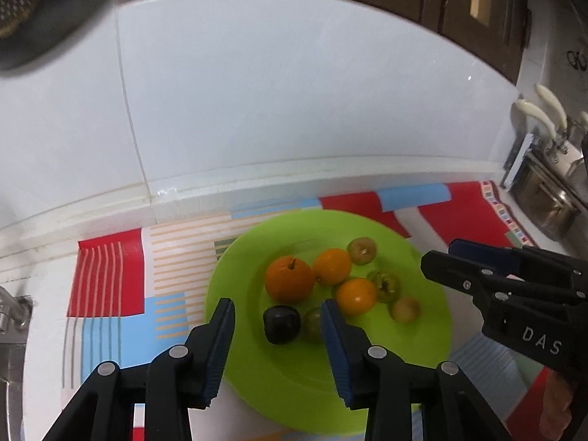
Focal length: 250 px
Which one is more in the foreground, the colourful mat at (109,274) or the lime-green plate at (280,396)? lime-green plate
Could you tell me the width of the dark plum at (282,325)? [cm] 2.6
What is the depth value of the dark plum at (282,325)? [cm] 17.0
